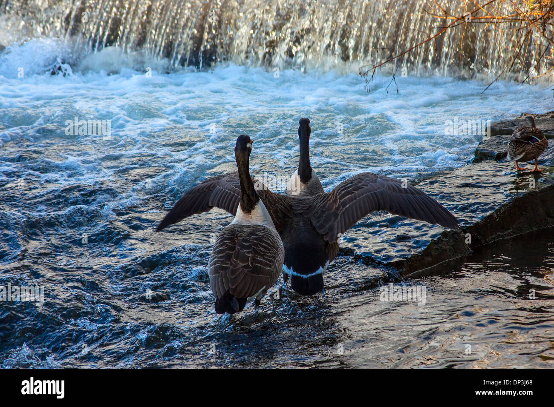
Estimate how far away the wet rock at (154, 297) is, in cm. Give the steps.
Endpoints: (139, 297), (170, 297)
True size ≈ 34.6 cm
Size in the image = 170 − 139 = 31 px
Focal length ≈ 430 px
Distance = focal length × true size / size in the image = 430 × 34.6 / 31 = 479.9 cm
